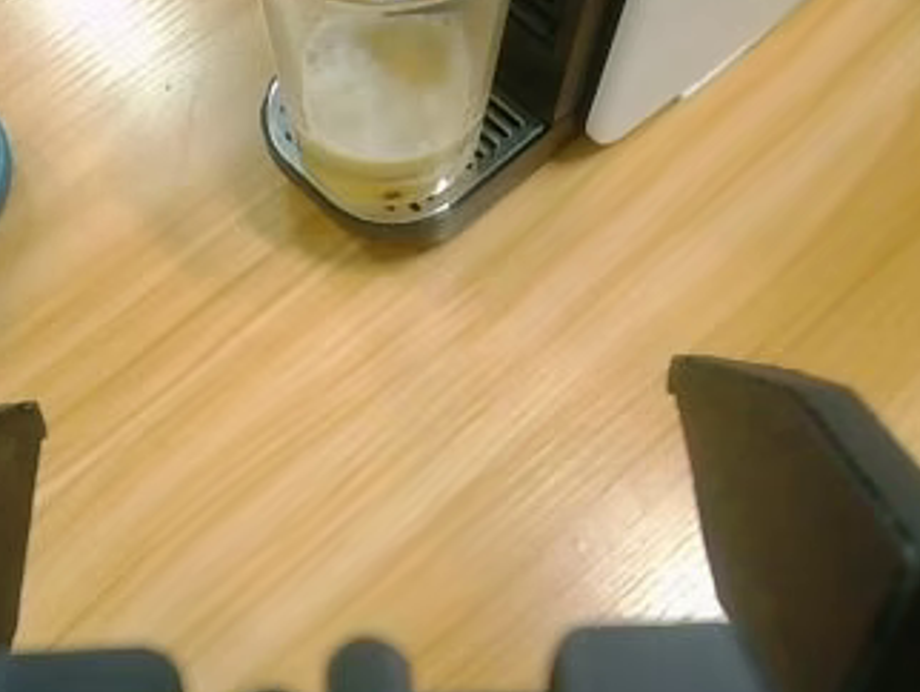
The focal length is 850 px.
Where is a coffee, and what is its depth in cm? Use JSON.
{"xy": [384, 115], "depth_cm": 24.1}
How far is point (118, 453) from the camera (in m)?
0.279
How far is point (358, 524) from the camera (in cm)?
27.1
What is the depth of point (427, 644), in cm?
25.8
